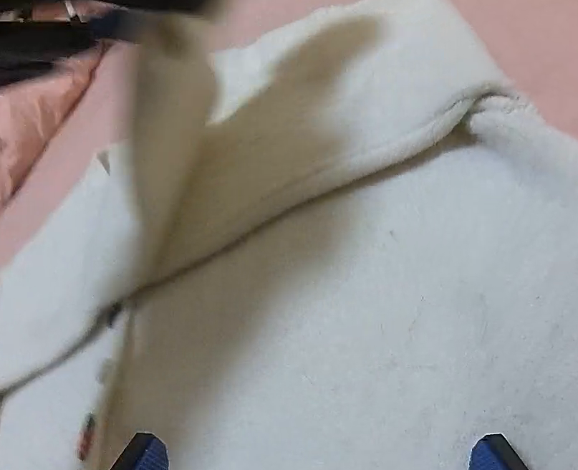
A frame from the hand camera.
1. Of the point at column 9, row 150 and the white fleece garment at column 389, row 309, which is a longer way from the camera? Answer in a sentence.
Comparing the white fleece garment at column 389, row 309 and the point at column 9, row 150, the more distant object is the point at column 9, row 150.
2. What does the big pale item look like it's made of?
It looks like soft, fleecy cloth.
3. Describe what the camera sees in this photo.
A pale, off-white piece of fabric, likely a garment, lies across a pink surface, with part of it folded over. A blurry strip of cloth rises toward a dark, out-of-focus shape at the upper left. Two dark bluish tips poke in at the bottom edge, probably the gripper's fingers.
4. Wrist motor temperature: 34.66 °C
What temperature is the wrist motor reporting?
34.66 °C
5. How distant is the white fleece garment at column 389, row 309 from the point at column 9, row 150? Answer in a sentence.
Between the point at column 9, row 150 and the white fleece garment at column 389, row 309, the distance is 770 mm.
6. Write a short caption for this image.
A robot's close-up view of pale fabric spread over a pink surface.
7. closer to camera: point column 385, row 269 or point column 249, row 222? Answer in a sentence.
From the camera's viewpoint, the closer of point column 385, row 269 and point column 249, row 222 is point column 385, row 269.
